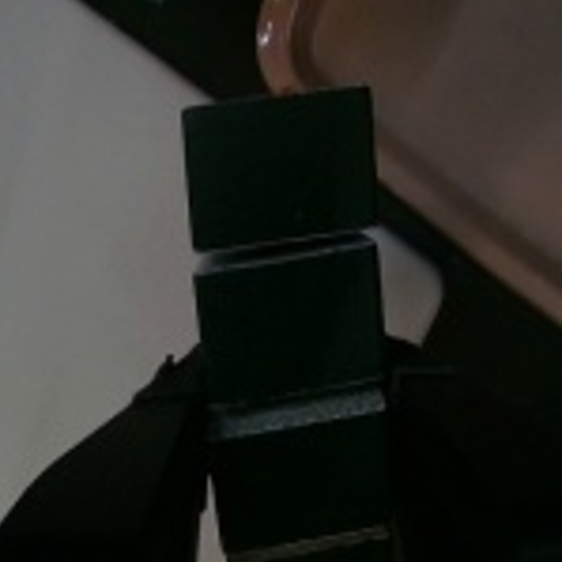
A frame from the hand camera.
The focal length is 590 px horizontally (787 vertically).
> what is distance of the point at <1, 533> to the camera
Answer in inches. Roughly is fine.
3 inches.
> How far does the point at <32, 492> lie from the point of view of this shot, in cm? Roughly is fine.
Close to 8 centimetres.
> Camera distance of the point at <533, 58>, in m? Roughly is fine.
I'd estimate 0.21 metres.
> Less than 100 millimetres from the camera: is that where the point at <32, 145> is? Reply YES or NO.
NO
